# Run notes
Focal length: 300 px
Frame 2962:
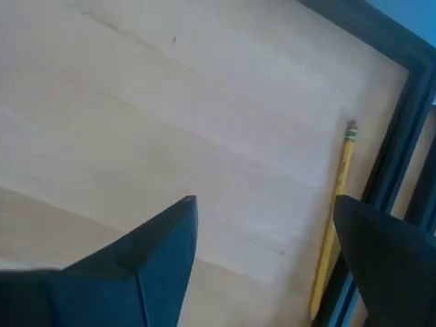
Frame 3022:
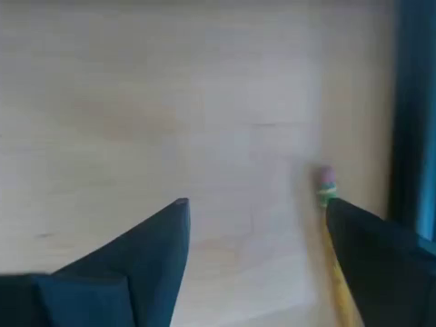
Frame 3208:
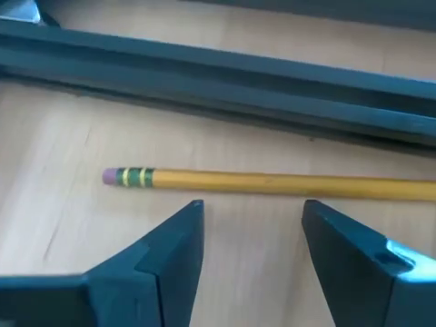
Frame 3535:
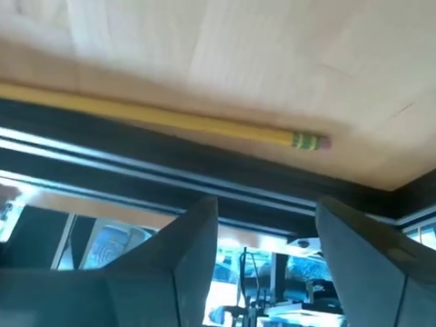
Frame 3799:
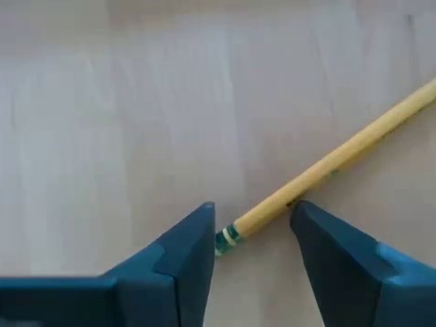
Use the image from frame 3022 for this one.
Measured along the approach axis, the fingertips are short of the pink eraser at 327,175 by 1 in.
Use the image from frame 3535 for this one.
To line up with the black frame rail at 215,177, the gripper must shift left.
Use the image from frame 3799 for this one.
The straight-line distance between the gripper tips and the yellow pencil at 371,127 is 2 in.
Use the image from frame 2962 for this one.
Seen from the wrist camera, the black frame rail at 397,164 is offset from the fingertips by 6 in right.
